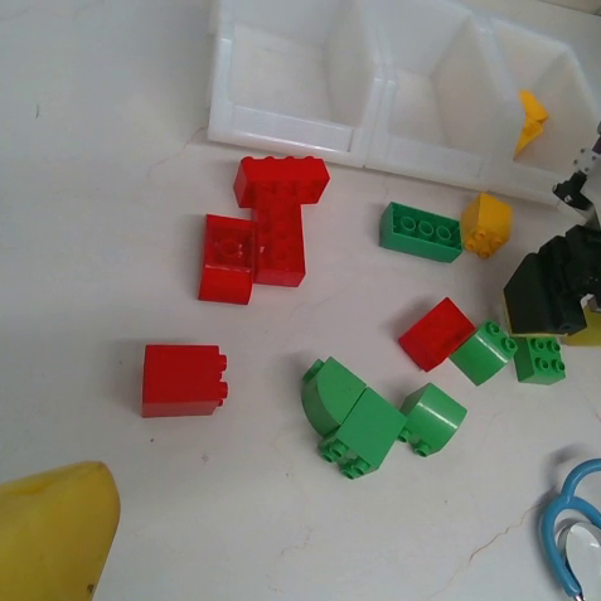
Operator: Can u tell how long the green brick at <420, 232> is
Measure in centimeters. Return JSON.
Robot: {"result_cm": 6.9}
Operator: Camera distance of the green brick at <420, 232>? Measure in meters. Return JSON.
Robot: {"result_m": 0.386}
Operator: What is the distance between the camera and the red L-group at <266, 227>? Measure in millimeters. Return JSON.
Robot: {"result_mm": 334}
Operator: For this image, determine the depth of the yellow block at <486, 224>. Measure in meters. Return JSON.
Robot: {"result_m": 0.409}
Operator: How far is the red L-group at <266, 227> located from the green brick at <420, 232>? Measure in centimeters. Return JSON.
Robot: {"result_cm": 12.2}
